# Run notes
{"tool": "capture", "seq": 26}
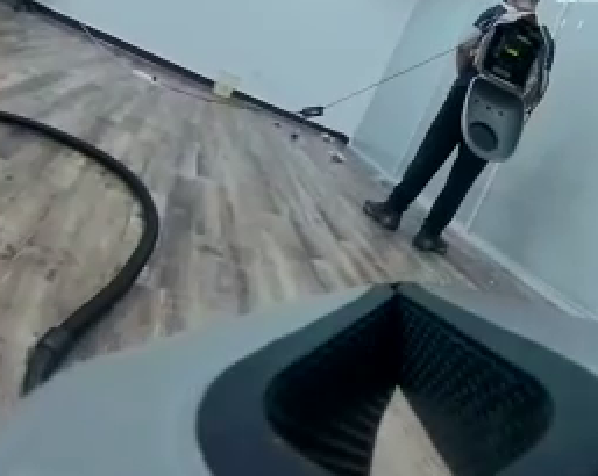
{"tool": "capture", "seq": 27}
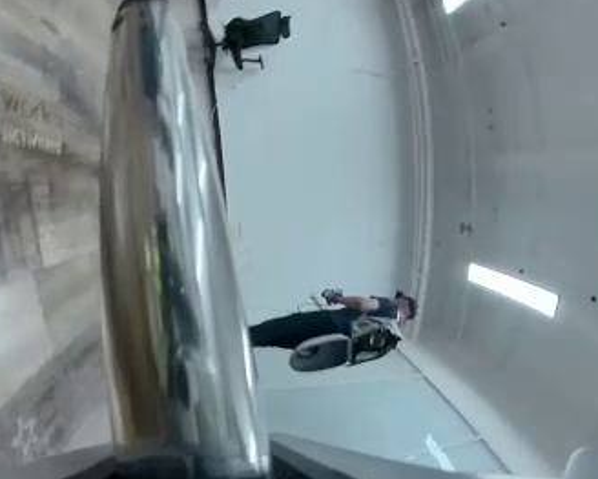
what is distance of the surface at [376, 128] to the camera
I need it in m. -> 4.09 m.
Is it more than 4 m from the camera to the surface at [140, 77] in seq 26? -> No.
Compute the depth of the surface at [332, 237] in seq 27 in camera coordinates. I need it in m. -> 4.11 m.
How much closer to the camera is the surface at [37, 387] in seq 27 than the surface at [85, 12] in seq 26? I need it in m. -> 2.76 m.
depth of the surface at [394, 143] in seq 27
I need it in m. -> 4.18 m.
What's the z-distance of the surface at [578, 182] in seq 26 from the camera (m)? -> 1.65 m.
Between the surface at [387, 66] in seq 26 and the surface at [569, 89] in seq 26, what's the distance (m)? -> 2.59 m.
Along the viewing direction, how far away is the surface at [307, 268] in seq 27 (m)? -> 4.07 m.
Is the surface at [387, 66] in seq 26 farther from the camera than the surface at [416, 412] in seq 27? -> Yes.
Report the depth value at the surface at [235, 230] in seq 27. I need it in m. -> 3.80 m.
